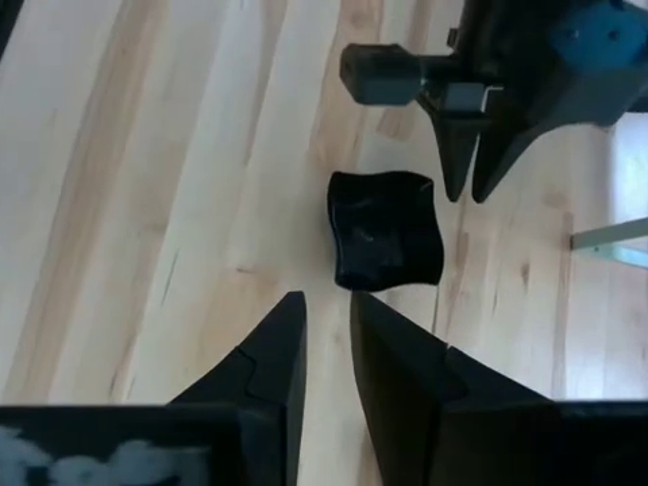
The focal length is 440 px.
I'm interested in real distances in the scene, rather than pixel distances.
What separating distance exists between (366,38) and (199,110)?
16.4 centimetres

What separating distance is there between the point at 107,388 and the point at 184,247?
4.19 inches

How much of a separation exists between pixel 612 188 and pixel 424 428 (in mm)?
472

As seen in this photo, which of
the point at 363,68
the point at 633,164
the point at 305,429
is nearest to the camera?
the point at 363,68

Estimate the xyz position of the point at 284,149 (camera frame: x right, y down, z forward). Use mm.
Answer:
(-32, -74, 346)

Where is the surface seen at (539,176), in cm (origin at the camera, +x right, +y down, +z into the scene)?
(20.0, -6.2, 42.0)

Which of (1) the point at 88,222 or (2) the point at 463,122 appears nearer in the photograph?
(2) the point at 463,122

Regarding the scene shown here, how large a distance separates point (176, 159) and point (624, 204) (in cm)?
42.4

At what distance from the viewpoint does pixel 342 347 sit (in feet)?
1.101

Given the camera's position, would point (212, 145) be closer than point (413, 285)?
Yes

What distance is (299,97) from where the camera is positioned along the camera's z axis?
1.172ft

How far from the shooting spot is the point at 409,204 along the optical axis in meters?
0.355

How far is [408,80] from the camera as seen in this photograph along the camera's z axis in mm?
228

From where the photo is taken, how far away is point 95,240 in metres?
0.293

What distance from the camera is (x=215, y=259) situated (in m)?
0.316

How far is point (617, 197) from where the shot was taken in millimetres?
445

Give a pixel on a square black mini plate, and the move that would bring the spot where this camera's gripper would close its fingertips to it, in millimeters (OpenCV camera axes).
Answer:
(386,246), offset (45, -15, 238)

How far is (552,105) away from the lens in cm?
20.3
